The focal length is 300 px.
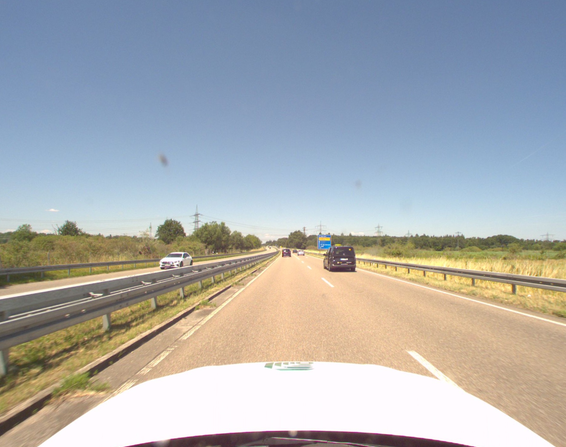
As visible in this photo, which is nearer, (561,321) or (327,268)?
(561,321)

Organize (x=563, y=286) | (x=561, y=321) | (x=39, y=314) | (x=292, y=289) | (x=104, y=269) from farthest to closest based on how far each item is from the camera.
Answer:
(x=104, y=269) > (x=292, y=289) > (x=563, y=286) > (x=561, y=321) > (x=39, y=314)

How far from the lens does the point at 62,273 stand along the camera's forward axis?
1902cm

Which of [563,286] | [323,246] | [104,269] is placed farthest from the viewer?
[323,246]

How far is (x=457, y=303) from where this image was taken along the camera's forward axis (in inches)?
317

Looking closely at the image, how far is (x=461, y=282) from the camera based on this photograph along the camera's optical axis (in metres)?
11.5

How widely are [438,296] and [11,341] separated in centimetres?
986

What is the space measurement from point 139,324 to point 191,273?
560 cm

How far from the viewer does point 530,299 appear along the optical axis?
7.90 metres

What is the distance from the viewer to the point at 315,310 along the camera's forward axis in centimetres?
740

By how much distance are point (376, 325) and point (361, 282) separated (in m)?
7.51

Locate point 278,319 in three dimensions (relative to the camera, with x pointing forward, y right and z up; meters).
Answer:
(6.37, -0.11, -2.04)

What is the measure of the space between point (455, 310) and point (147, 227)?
5441 centimetres

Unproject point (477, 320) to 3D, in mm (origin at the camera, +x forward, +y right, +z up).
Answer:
(6104, 4062, -1992)

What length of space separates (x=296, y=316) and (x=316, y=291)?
3986 millimetres

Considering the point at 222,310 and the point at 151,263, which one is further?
the point at 151,263

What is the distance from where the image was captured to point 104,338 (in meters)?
4.80

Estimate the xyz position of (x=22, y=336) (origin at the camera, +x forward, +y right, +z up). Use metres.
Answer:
(3.45, -3.05, -1.31)

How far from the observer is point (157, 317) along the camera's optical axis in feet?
20.3

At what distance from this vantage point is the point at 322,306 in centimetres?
787

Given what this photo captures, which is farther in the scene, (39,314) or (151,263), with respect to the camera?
(151,263)

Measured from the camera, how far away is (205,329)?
561cm

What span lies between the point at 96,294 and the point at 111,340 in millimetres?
1413
